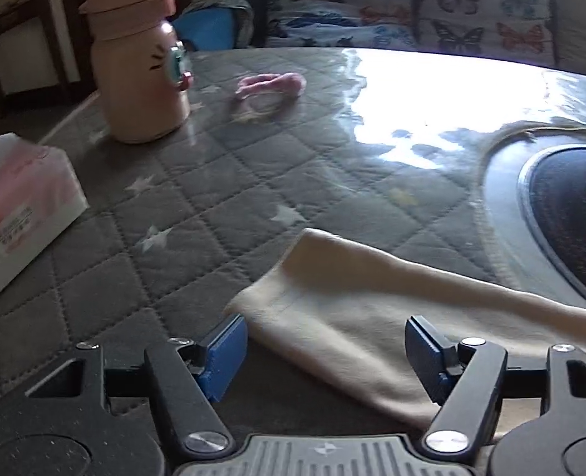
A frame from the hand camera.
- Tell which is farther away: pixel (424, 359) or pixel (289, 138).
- Pixel (289, 138)
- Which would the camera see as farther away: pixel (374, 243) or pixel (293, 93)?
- Pixel (293, 93)
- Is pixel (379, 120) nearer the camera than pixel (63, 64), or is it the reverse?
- Pixel (379, 120)
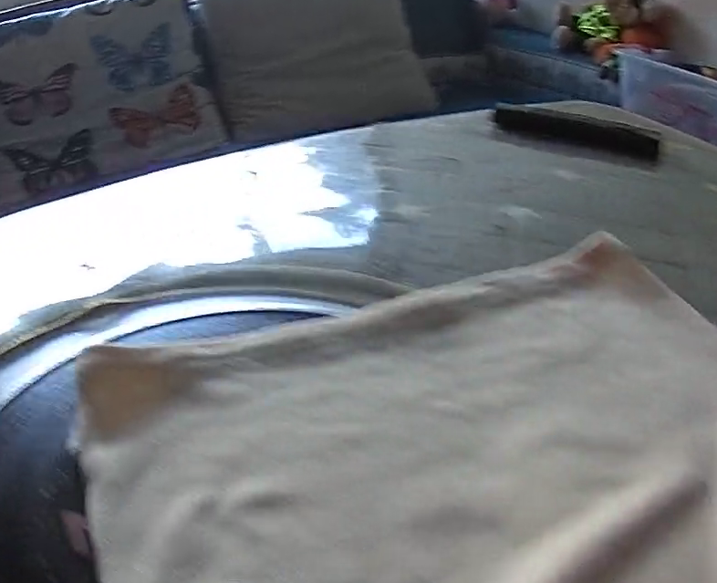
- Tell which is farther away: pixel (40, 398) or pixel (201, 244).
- Pixel (201, 244)
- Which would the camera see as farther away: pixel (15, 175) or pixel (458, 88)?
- Pixel (458, 88)
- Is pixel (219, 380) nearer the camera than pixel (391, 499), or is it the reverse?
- Pixel (391, 499)
